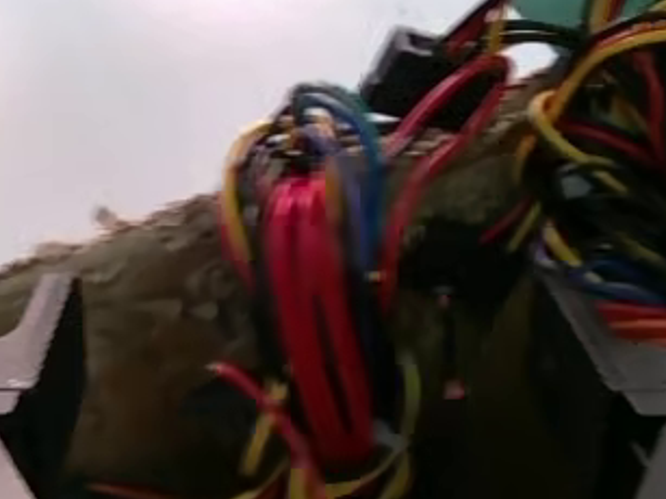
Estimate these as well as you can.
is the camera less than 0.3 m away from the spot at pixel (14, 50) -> No.
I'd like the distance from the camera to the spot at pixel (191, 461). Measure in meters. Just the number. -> 0.197
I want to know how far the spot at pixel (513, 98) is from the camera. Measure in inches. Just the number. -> 7.2
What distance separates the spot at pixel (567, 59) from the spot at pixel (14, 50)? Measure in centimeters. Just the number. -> 51.7
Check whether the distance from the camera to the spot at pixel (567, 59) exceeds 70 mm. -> Yes.
